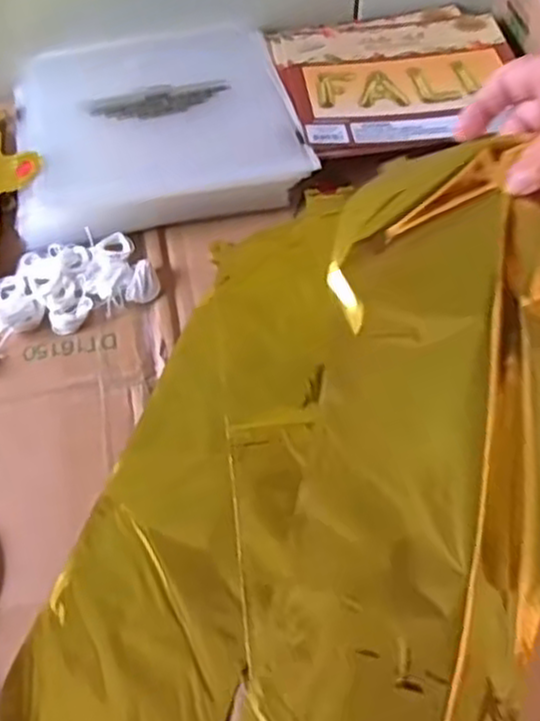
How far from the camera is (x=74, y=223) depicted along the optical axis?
54.0cm

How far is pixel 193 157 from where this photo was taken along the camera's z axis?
1.890 feet

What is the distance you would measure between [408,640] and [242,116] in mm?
422

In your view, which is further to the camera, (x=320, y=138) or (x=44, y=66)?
(x=44, y=66)

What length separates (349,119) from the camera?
601 mm

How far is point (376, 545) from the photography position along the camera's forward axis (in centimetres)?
35.4

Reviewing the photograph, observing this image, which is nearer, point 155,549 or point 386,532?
point 386,532

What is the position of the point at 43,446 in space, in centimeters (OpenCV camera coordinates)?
(-14.3, 5.3, 47.6)

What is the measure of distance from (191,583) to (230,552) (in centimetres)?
2.7

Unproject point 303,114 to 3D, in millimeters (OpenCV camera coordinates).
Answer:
(28, -201, 601)

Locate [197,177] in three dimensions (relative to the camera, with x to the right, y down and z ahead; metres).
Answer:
(-0.056, -0.141, 0.566)

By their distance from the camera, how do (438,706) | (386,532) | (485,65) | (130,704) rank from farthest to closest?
(485,65) → (130,704) → (386,532) → (438,706)

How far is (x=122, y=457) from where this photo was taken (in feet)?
1.540

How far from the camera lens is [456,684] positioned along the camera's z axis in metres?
0.324

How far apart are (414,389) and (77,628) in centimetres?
21.8

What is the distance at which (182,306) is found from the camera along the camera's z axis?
53.0 centimetres

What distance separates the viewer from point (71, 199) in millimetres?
544

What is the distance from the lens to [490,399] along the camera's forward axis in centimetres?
37.9

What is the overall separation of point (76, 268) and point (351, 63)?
0.306 metres

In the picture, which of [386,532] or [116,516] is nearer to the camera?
[386,532]

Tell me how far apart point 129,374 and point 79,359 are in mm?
38

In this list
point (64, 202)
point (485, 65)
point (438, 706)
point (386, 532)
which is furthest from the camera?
point (485, 65)

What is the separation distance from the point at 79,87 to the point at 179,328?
0.876 feet
